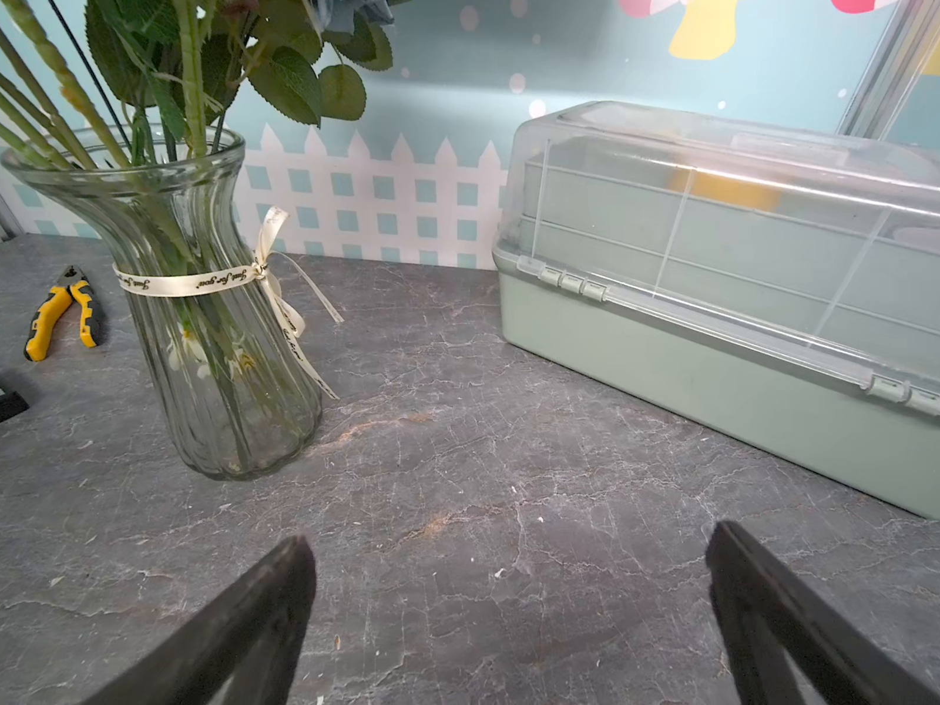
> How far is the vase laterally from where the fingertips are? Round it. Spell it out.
left seven inches
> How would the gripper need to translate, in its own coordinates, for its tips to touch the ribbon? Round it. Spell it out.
left seven inches, then up one inch, then forward six inches
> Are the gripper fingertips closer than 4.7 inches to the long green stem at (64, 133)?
no
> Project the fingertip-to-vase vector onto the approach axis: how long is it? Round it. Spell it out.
six inches
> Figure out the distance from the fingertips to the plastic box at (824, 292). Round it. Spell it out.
twelve inches
